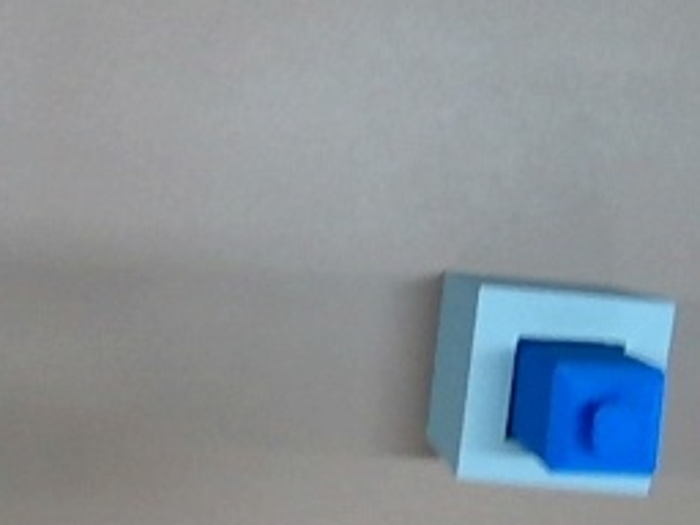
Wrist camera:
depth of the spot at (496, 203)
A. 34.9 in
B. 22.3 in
B. 22.3 in
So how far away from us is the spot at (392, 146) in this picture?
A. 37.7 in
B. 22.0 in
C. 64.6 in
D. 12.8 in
B. 22.0 in
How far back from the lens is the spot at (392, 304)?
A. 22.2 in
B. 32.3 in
A. 22.2 in
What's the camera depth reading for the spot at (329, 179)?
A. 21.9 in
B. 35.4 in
A. 21.9 in
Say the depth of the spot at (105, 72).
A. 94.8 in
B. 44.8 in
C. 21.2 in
C. 21.2 in
